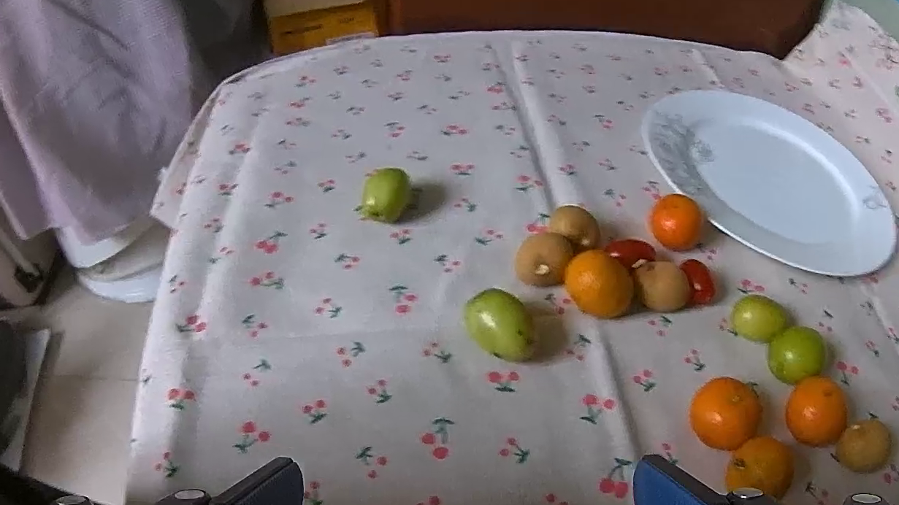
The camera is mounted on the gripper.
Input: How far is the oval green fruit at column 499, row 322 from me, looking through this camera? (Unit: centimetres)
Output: The oval green fruit at column 499, row 322 sits about 23.7 cm away.
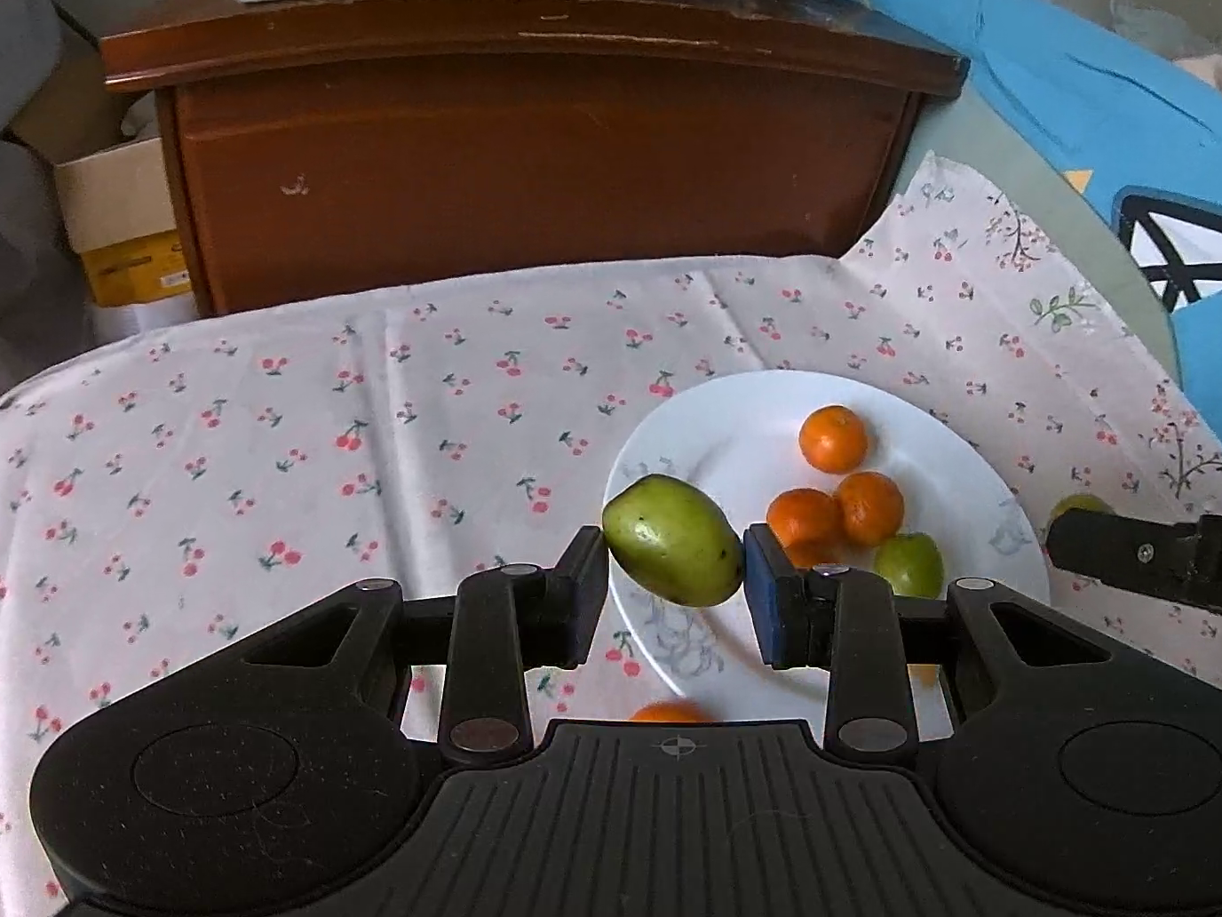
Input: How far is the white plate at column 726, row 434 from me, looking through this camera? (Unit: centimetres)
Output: The white plate at column 726, row 434 sits about 30.5 cm away.
